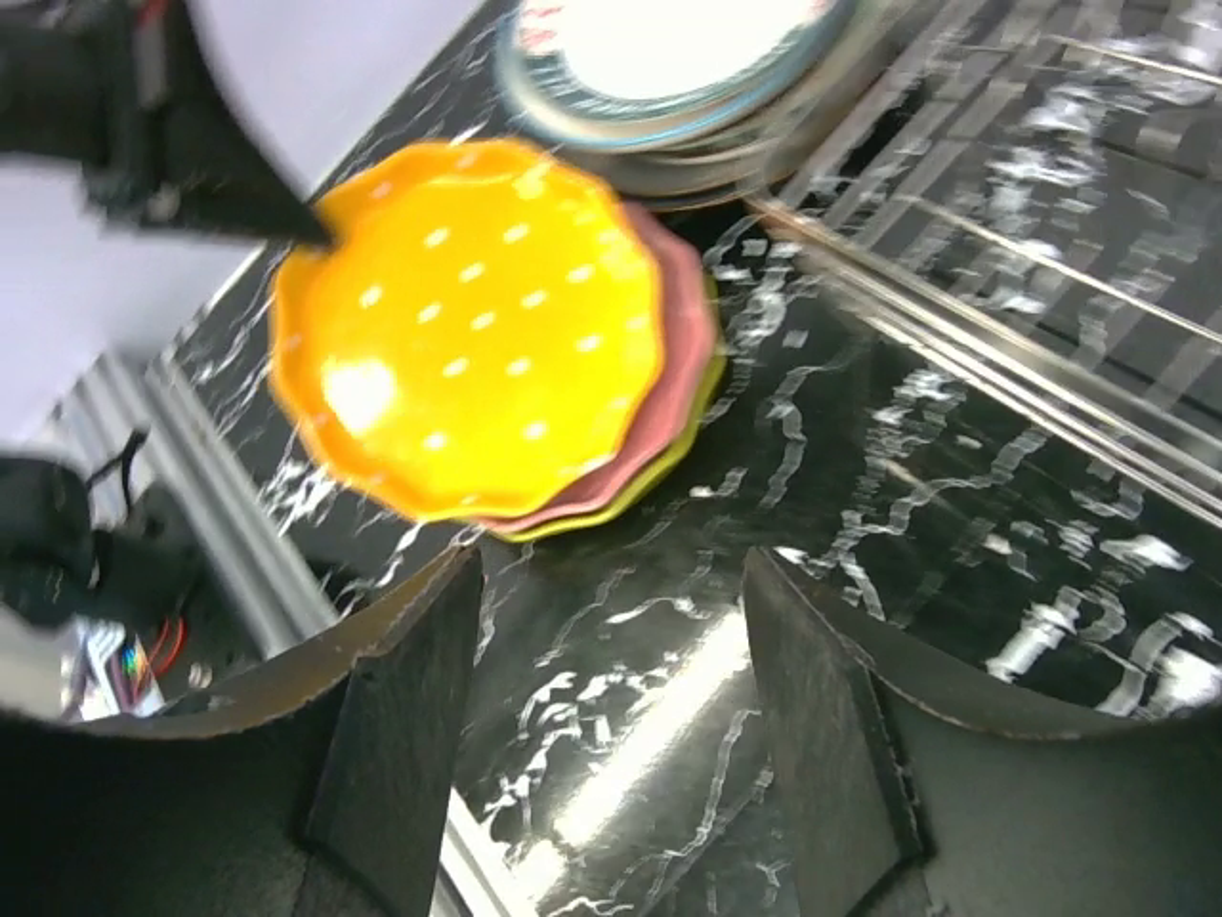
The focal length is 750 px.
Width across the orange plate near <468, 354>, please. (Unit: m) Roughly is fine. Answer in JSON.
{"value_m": 0.18}
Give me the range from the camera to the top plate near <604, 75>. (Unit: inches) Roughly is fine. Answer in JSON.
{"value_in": 16}
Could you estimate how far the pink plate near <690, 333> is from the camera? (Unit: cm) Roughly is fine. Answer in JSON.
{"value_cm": 38}
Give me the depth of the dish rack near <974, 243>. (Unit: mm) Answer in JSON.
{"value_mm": 371}
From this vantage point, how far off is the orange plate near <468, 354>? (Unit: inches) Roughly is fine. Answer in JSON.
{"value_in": 15}
